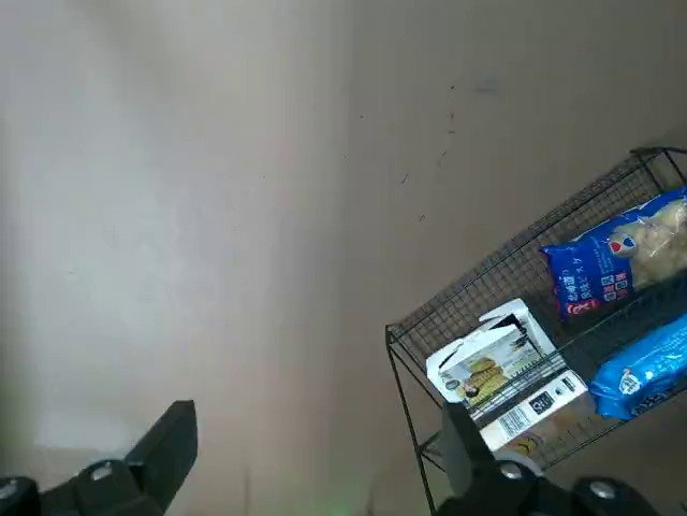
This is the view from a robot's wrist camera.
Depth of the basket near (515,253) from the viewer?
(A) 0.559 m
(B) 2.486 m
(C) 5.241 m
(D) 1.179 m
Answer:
A
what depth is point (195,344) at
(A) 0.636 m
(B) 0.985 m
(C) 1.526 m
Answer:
A
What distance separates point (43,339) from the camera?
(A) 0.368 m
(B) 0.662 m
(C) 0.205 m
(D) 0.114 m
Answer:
B
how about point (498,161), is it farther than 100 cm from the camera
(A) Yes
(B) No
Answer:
B
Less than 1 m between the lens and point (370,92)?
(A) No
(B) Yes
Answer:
B
